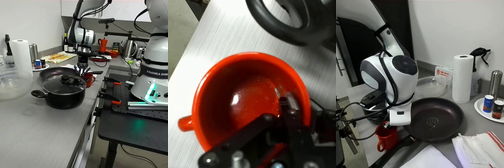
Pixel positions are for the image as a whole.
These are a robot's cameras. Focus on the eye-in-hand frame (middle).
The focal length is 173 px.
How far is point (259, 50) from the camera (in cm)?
22.6
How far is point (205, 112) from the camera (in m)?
0.155
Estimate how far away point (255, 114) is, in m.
0.207
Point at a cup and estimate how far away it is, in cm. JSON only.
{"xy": [251, 93], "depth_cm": 20.7}
